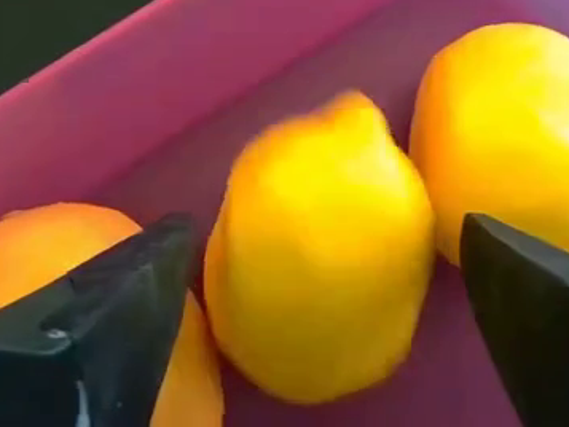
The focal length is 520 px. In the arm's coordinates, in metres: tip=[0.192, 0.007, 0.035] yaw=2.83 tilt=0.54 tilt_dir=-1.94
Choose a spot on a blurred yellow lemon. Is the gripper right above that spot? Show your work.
Blurred yellow lemon: pixel (322, 260)
Spot straight below the gripper: (310, 235)
Gap right in the image ≈ 0.002 m
Gap up in the image ≈ -0.006 m
Image right, in the arm's axes = (cos(yaw), sin(yaw)) = (cos(2.83), sin(2.83)) = (-0.952, 0.307)
Image up, in the arm's axes = (-sin(yaw), cos(yaw)) = (-0.307, -0.952)
Move = gap right × image right + gap up × image up = 0.002 × (-0.952, 0.307) + (-0.006) × (-0.307, -0.952) = (0.000, 0.006) m
New position = tip + move = (0.192, 0.007) + (0.000, 0.006) = (0.192, 0.013) m
Length of the move = √(0.000² + 0.006²) = 0.006 m
Lined up (within 0.02 m)? 0.006 < 0.02, so yes
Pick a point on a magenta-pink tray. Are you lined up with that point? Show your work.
Magenta-pink tray: pixel (227, 61)
Spot straight below the gripper: (310, 235)
Gap right in the image ≈ -0.019 m
Gap up in the image ≈ 0.047 m
Image right, in the arm's axes = (cos(yaw), sin(yaw)) = (cos(2.83), sin(2.83)) = (-0.952, 0.307)
Image up, in the arm's axes = (-sin(yaw), cos(yaw)) = (-0.307, -0.952)
Move = gap right × image right + gap up × image up = -0.019 × (-0.952, 0.307) + 0.047 × (-0.307, -0.952) = (0.004, -0.051) m
New position = tip + move = (0.192, 0.007) + (0.004, -0.051) = (0.196, -0.044) m
Length of the move = √(0.004² + (-0.051)²) = 0.051 m
Lined up (within 0.02 m)? 0.051 ≥ 0.02, so no
